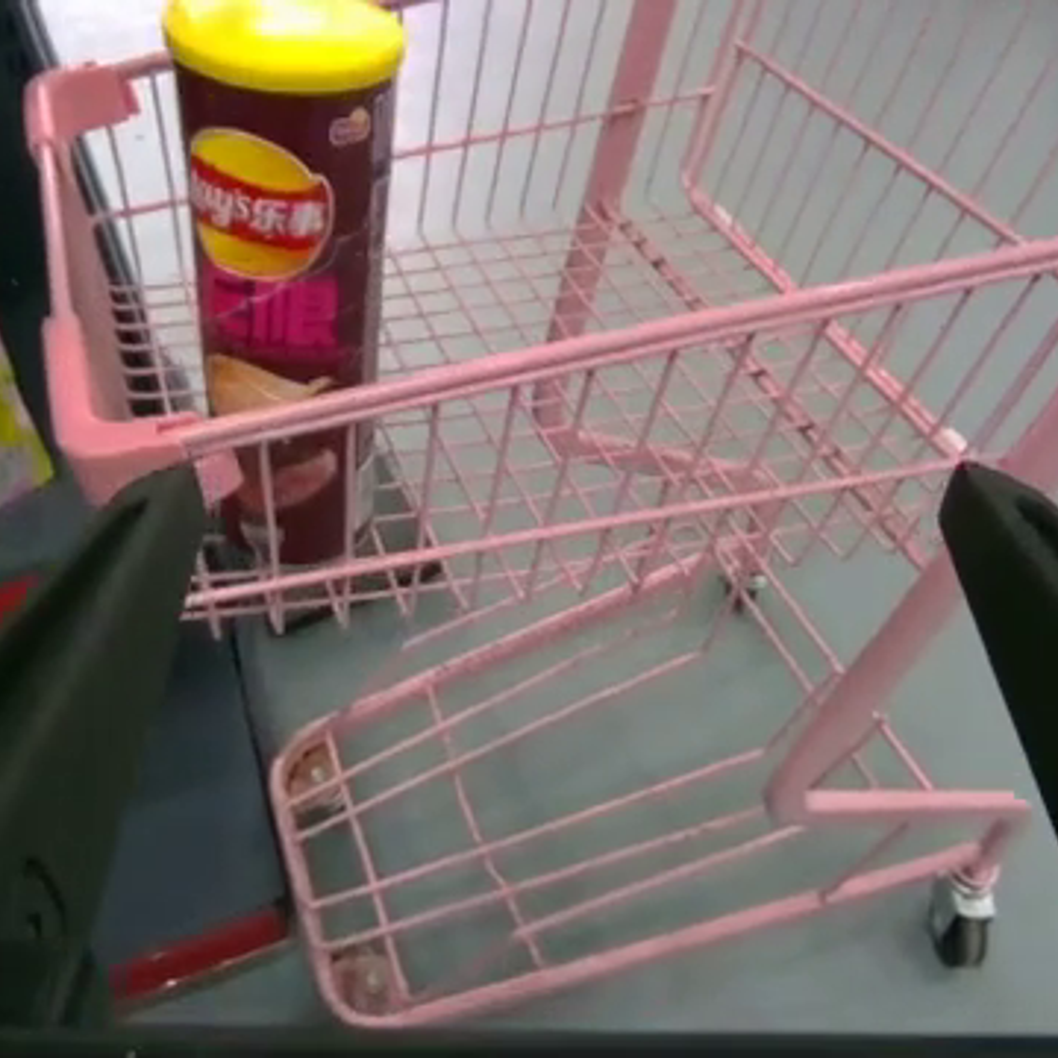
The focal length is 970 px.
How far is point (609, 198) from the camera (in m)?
0.692
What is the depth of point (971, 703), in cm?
109.4
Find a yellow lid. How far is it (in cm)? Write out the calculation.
Pixel: (271, 45)
Edge pixels: (171, 47), (401, 47)
Size in pixels = 401 - 171 = 230 px
True size ≈ 6.3 cm
Depth = focal length * true size / size in pixels = 970 * 6.3 / 230 = 26.6 cm
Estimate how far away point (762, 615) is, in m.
1.089
